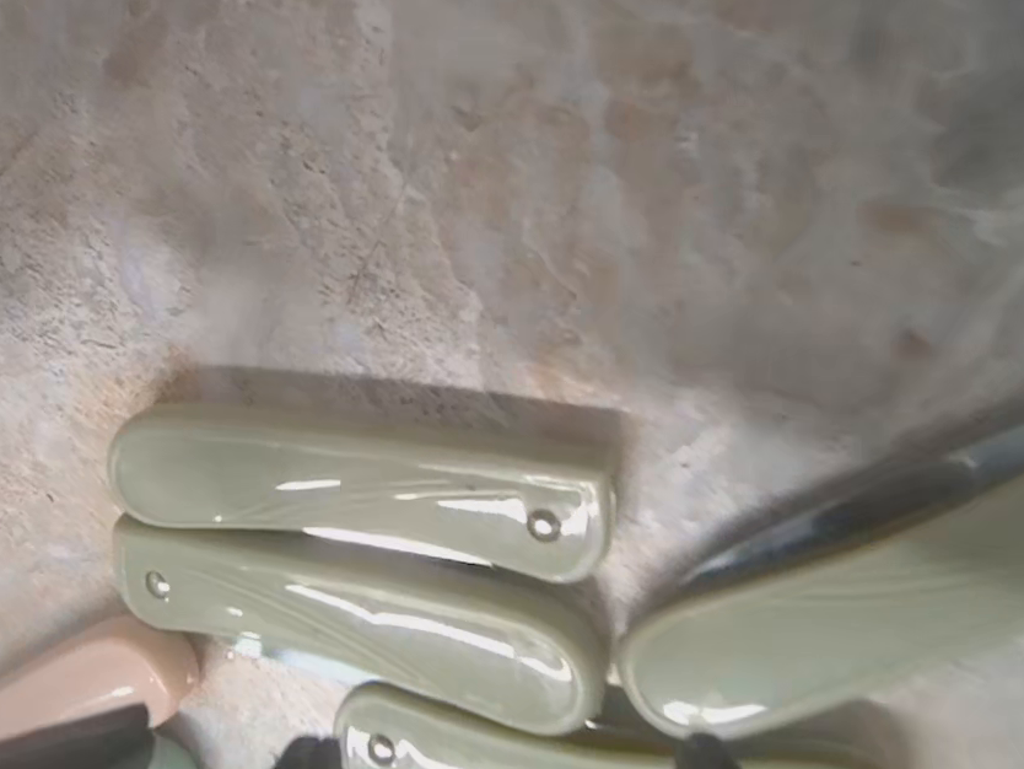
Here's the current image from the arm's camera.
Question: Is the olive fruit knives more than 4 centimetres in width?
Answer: no

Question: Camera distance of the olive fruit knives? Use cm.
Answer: 15.6

